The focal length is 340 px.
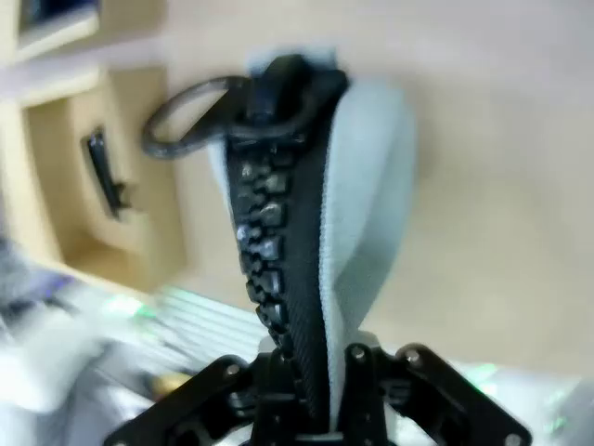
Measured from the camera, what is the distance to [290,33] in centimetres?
25.3

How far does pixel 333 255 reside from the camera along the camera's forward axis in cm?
8.0

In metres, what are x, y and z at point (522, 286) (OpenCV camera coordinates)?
(0.213, 0.053, 0.266)

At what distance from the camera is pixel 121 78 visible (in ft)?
0.826

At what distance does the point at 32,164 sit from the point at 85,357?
0.398 metres

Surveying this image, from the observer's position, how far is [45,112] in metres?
0.330

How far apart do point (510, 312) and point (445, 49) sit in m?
0.248

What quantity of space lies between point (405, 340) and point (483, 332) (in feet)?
0.278

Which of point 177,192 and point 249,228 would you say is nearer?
point 249,228

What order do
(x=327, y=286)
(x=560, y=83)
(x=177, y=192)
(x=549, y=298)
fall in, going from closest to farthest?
(x=327, y=286), (x=560, y=83), (x=549, y=298), (x=177, y=192)

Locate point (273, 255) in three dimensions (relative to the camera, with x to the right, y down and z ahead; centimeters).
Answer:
(-0.6, 0.6, 7.9)

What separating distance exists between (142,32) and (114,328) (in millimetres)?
554

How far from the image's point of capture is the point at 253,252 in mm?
82

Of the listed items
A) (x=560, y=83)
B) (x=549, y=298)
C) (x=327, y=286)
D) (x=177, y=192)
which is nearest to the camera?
(x=327, y=286)

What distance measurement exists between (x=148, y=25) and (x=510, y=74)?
0.326m

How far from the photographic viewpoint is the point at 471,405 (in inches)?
2.95

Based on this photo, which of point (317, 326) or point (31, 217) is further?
point (31, 217)

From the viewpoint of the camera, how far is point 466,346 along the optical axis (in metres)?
0.313

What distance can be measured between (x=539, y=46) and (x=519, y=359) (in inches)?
12.16

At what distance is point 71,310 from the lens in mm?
533

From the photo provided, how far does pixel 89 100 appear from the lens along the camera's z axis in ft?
1.167

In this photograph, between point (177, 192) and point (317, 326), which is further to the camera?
point (177, 192)

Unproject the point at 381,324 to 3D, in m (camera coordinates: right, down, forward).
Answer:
(0.089, 0.099, 0.339)
